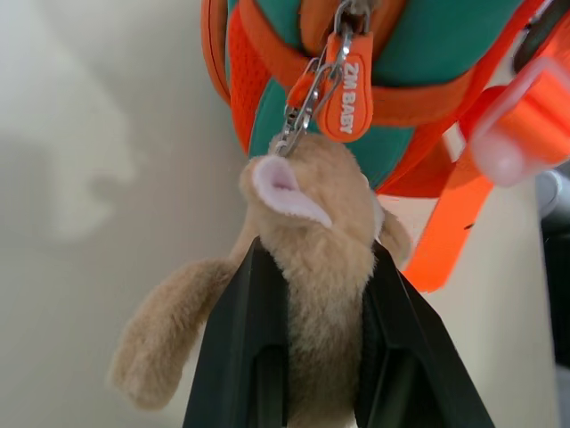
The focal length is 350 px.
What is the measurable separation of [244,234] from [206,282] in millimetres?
14

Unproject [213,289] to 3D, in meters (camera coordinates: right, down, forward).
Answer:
(-0.017, 0.018, 0.085)

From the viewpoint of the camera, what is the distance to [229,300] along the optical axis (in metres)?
0.066

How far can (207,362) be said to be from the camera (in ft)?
0.190

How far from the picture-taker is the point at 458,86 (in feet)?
0.335

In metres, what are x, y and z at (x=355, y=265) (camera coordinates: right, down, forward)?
(0.014, 0.010, 0.068)

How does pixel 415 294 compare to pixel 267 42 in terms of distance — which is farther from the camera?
pixel 267 42

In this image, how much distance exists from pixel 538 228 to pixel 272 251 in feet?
0.843

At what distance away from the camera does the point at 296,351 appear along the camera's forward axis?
0.063 m

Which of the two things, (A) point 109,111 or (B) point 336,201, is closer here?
(B) point 336,201

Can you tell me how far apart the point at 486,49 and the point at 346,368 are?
0.297 ft

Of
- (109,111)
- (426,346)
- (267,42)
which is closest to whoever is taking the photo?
(426,346)

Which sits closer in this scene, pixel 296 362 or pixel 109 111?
pixel 296 362

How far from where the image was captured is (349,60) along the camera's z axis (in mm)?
81

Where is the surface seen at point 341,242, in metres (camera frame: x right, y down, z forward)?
(0.011, 0.005, 0.069)

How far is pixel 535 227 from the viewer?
250 millimetres

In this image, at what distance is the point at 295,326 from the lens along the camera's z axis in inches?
2.52

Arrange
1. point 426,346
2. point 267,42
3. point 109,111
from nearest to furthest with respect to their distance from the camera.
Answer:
point 426,346 → point 267,42 → point 109,111

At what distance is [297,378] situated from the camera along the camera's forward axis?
63 millimetres

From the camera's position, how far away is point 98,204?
0.607ft

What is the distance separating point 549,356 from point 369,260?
0.733 ft

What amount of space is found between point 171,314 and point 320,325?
0.033 meters

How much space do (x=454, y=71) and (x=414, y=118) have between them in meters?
0.016
